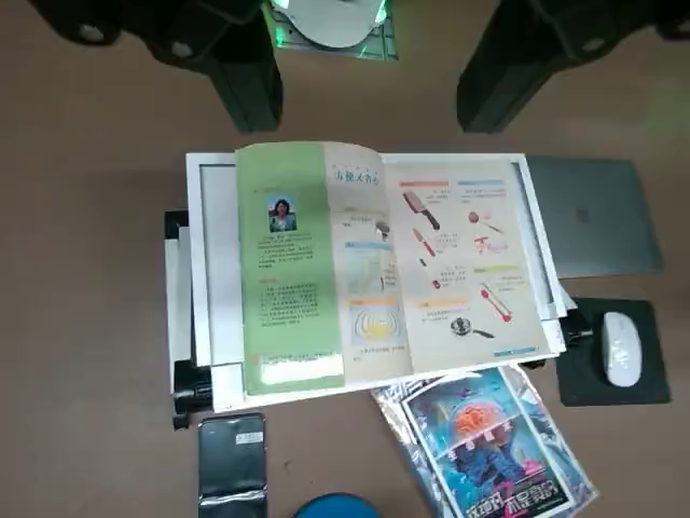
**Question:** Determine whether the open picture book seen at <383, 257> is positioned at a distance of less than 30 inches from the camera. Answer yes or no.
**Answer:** yes

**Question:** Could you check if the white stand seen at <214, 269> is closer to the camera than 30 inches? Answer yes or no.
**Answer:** yes

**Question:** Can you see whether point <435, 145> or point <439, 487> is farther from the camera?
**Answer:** point <435, 145>

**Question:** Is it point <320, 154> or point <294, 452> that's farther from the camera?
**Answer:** point <294, 452>

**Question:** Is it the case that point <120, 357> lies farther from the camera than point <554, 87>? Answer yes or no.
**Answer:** no

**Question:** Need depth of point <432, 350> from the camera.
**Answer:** 17 inches

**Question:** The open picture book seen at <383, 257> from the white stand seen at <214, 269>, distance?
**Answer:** 7 inches

